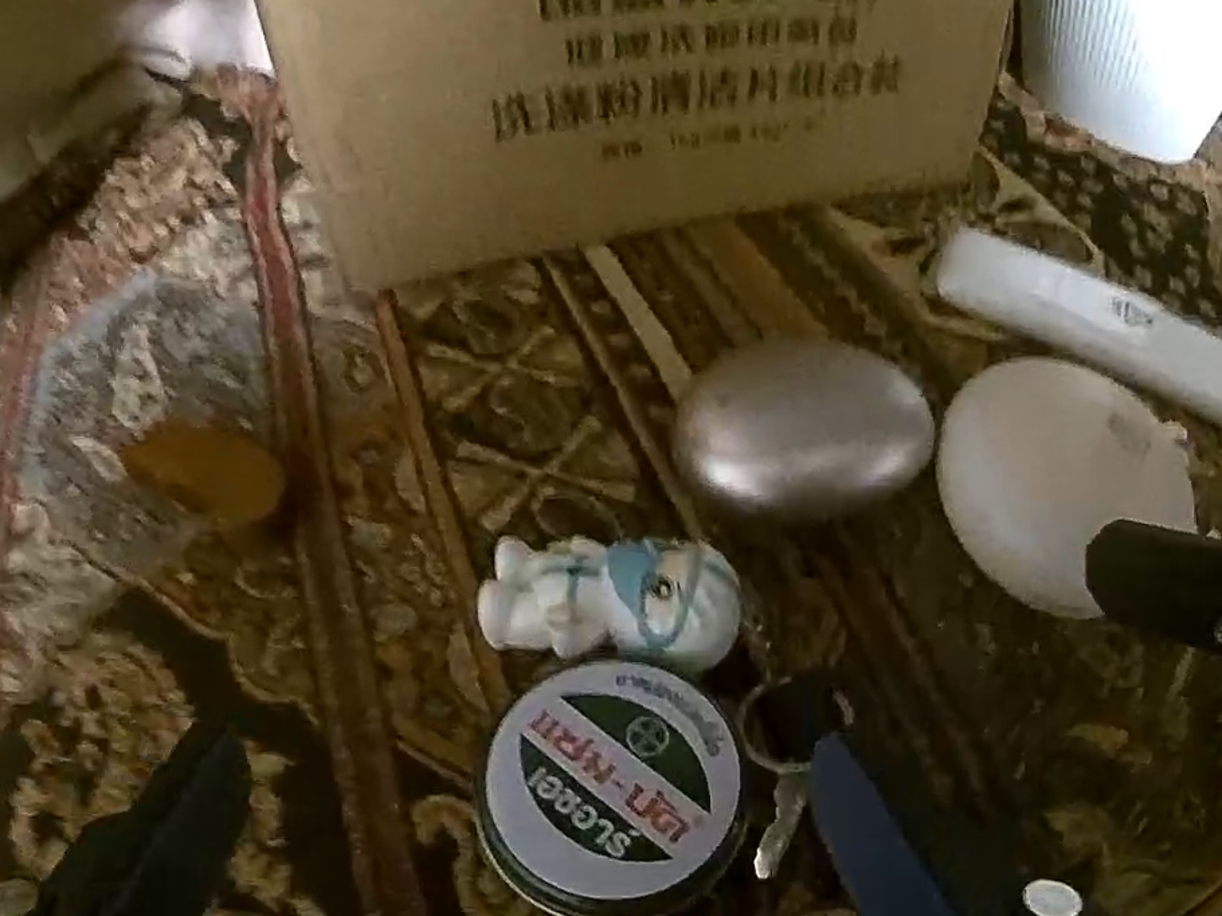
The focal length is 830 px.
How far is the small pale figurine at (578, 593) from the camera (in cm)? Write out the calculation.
Actual span ≈ 5.0 cm
Endpoints: (487, 582), (740, 613)
Span in the image = √((740 - 487)² + (613 - 582)²) = 255 px
Distance = focal length × actual span / span in the image = 830 × 5.0 / 255 = 16.3 cm
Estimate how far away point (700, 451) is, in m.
0.17
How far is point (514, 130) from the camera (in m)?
0.21
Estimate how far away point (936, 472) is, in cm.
17.4
